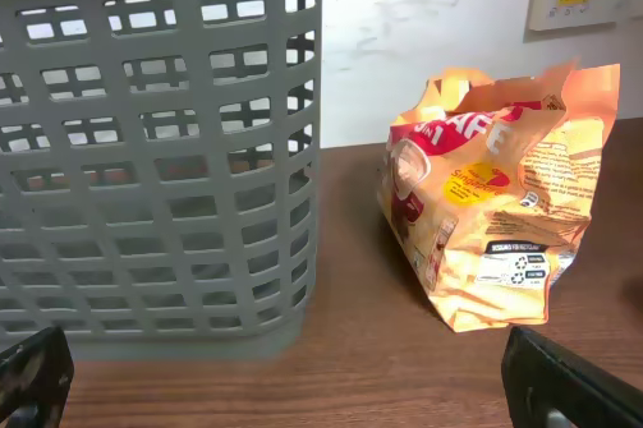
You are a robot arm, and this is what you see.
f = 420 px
Seen from the wrist camera, the orange snack bag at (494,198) is offset from the fingertips by 5.2 inches right.
The along-axis distance from the fingertips to the orange snack bag works out to 6.9 inches.
